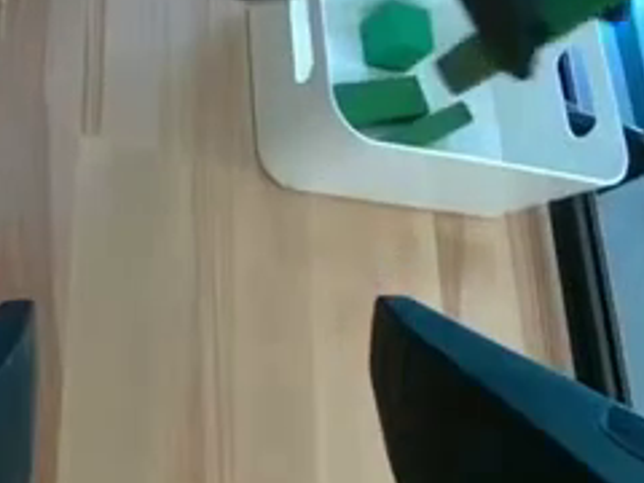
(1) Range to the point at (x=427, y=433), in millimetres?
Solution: Its depth is about 95 millimetres.
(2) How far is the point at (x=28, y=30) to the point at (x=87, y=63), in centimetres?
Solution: Somewhere around 3.5 centimetres.
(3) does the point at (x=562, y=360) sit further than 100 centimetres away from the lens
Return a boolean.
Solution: False
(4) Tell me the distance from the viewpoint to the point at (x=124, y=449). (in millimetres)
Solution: The point at (x=124, y=449) sits about 395 millimetres away.
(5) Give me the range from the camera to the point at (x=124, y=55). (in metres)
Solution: 0.456 metres, roughly.
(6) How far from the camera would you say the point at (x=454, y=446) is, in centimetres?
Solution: Its depth is about 8.9 centimetres.
